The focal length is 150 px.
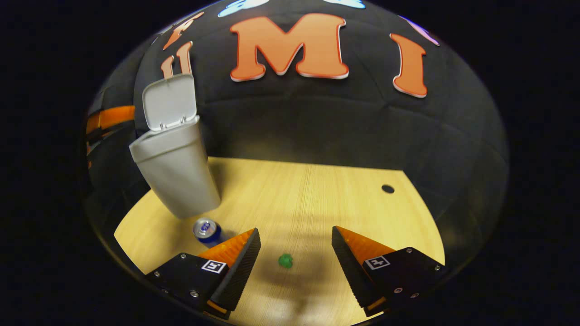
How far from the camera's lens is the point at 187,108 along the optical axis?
1.321 ft

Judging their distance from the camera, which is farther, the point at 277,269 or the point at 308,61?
the point at 308,61

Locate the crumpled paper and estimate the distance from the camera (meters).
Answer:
[285,261], 0.278 meters

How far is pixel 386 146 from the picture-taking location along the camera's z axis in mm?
547

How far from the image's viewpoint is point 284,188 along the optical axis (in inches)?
21.19

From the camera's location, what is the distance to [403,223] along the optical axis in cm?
35.4

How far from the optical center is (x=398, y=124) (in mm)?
465

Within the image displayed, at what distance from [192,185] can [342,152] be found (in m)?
0.594

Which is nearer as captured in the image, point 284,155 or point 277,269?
point 277,269

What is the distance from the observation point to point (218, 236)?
0.249 meters

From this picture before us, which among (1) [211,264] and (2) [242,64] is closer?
(1) [211,264]

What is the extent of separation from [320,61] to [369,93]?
21.6cm

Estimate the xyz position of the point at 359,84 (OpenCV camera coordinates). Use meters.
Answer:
(0.238, -0.332, 0.397)

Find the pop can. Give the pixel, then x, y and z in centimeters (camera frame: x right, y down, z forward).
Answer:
(207, 230), at (-17.6, 14.8, 24.2)

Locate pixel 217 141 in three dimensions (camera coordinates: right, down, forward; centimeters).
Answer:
(-36.7, -14.5, 64.9)

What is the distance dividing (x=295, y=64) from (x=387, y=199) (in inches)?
25.57

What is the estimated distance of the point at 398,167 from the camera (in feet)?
2.001

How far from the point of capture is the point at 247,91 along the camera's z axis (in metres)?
0.466

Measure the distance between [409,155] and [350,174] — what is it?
344 mm
